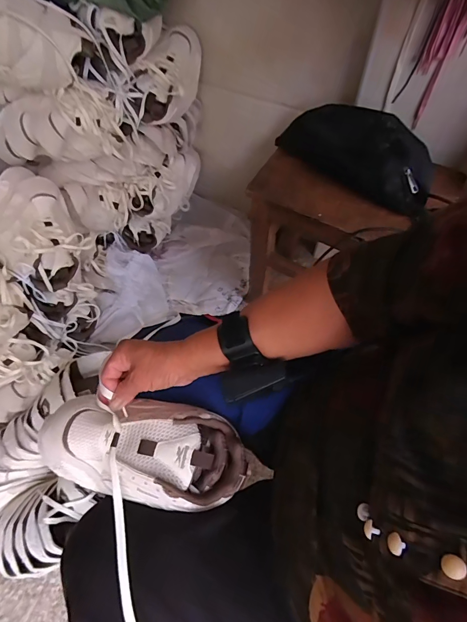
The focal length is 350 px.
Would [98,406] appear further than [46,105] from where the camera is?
No

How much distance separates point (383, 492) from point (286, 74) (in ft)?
3.47

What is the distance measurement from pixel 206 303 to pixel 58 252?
401 mm

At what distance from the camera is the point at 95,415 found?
412 mm

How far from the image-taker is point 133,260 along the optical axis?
3.062 ft

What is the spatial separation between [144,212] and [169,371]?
0.63 meters

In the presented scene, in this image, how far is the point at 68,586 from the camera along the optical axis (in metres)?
0.36

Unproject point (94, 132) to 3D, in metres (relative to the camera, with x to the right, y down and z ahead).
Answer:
(-0.277, -0.357, 0.698)

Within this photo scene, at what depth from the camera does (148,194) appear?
881 mm

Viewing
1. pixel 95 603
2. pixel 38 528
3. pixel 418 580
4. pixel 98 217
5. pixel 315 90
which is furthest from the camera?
pixel 315 90

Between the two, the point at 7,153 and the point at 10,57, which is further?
the point at 7,153

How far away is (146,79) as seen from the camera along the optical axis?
70.9 centimetres

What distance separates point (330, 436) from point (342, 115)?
1.826 ft

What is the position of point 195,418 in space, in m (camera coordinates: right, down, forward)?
(-0.044, 0.122, 0.396)

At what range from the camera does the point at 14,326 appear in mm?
650

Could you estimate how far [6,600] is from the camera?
0.68 meters

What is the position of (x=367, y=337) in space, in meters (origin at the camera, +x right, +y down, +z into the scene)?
(0.129, 0.025, 0.337)

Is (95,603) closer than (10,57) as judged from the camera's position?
Yes

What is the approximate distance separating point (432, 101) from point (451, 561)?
0.66 meters

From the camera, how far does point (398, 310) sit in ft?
0.92

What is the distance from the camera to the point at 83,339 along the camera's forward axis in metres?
0.90

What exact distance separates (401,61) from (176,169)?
552 millimetres

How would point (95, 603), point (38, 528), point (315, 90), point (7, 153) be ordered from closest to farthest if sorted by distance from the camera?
1. point (95, 603)
2. point (38, 528)
3. point (7, 153)
4. point (315, 90)
